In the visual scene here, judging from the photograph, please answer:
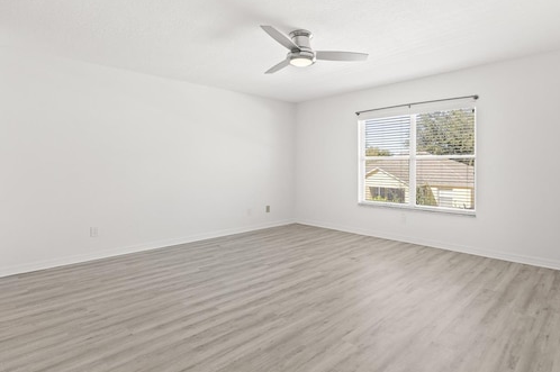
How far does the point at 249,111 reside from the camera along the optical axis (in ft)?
19.9

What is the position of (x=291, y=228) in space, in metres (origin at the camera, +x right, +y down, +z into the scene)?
(0.26, 0.83, 6.26)

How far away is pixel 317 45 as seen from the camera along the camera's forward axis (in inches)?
136

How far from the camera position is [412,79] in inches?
187

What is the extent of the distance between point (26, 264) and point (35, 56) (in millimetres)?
2472

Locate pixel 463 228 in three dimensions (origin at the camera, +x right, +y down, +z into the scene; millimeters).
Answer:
(2652, 608, 4335)

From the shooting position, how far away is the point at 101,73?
4.42m

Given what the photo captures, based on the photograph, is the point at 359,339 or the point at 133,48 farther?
the point at 133,48

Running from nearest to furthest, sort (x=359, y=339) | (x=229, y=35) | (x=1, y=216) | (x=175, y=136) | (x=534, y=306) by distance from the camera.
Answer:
1. (x=359, y=339)
2. (x=534, y=306)
3. (x=229, y=35)
4. (x=1, y=216)
5. (x=175, y=136)

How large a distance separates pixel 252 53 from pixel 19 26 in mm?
2289

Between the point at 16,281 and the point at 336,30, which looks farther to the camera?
the point at 16,281

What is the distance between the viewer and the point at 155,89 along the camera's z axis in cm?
490

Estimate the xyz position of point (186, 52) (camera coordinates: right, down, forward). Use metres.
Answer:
(-1.12, -1.62, 3.81)

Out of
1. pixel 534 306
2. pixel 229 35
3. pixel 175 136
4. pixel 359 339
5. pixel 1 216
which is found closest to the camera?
pixel 359 339

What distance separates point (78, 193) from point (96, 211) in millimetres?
322

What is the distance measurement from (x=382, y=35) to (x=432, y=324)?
2.75 meters

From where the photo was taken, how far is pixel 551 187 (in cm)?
354

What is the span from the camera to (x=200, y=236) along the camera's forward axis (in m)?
5.48

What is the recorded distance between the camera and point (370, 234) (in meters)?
5.50

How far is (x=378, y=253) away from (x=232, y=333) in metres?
2.63

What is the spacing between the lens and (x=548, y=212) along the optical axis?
3.58m

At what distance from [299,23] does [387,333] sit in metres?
2.78

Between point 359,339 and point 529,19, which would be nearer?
point 359,339
